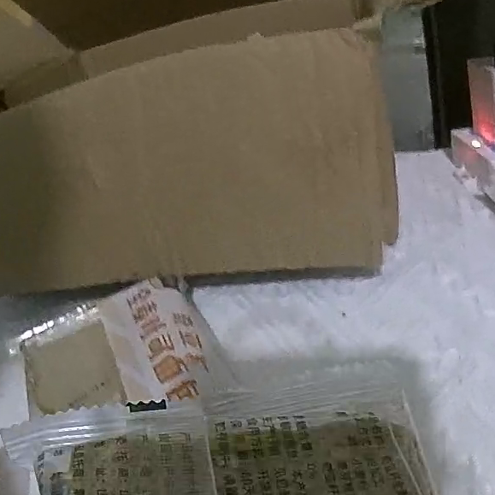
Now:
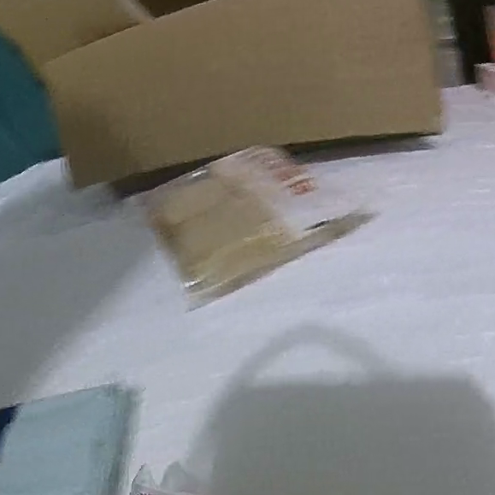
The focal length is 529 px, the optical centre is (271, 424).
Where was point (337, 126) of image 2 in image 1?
[257, 255]
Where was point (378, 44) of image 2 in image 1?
[316, 145]
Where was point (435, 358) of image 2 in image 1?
out of view
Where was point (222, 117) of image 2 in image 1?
[117, 236]
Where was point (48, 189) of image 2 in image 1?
out of view
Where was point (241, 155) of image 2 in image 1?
[134, 297]
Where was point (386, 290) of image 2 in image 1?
out of view
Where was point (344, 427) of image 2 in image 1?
out of view
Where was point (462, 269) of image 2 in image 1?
out of view
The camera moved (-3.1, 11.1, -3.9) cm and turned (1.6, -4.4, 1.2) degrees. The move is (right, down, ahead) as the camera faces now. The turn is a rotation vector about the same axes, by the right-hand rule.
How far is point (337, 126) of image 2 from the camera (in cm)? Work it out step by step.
In image 1: (257, 255)
Lens distortion: too large to triangulate
Depth by eye ≈ 29.4 cm
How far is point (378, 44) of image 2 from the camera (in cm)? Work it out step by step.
In image 1: (316, 145)
Lens distortion: too large to triangulate
Depth by eye ≈ 25.7 cm
